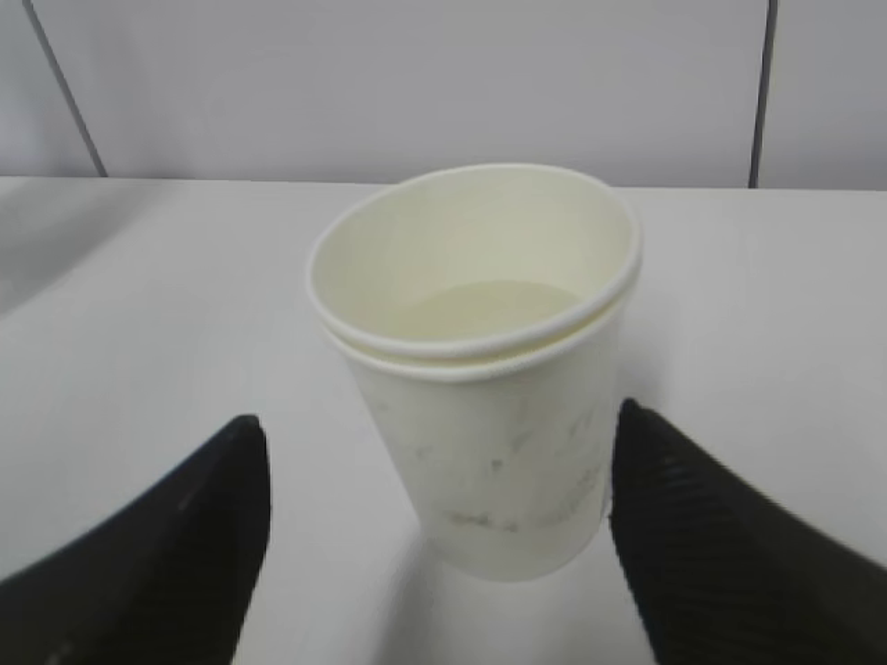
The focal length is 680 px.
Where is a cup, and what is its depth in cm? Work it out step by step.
Location: (469, 291)
Opposite edges: (431, 173), (601, 519)
Size in pixels = √((601 − 431)² + (519 − 173)²) = 386 px
Actual size ≈ 10.2 cm
Distance = focal length × actual size ÷ size in pixels = 680 × 10.2 ÷ 386 = 18.0 cm
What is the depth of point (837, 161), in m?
0.312
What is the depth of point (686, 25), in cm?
29.7
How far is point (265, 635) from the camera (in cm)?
17.7
